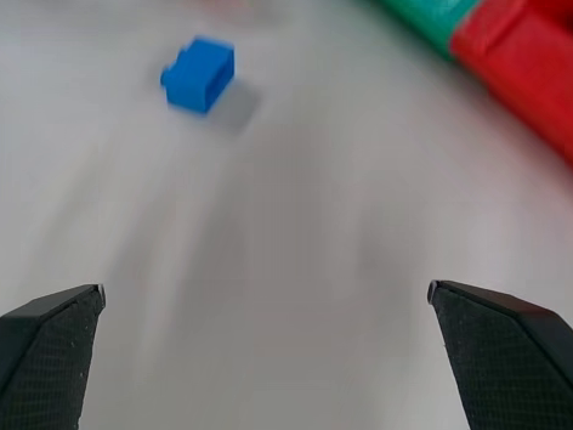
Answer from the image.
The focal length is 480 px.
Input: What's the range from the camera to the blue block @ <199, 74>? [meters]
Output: Around 0.198 meters.
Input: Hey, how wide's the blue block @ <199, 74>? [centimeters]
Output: Around 2.4 centimeters.
